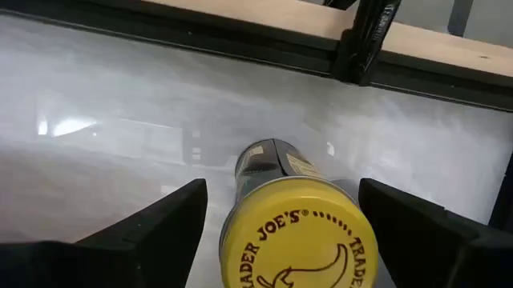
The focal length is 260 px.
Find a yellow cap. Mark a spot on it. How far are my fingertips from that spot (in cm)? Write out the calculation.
Where the fingertips would meet: at (287, 189), depth ≈ 10.9 cm
Yellow cap: at (300, 242), depth ≈ 7.4 cm
Forward = object depth - fingertip depth = 7.4 - 10.9 = -3.5 cm
Right of the fingertips ≈ 0.0 cm
Down from the fingertips ≈ 0.9 cm
Straight-line distance = √(forward² + right² + down²) = √((-3.5)² + 0.0² + 0.9²) = 3.6 cm
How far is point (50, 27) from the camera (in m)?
0.160
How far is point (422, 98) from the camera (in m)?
0.183
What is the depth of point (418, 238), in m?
0.072
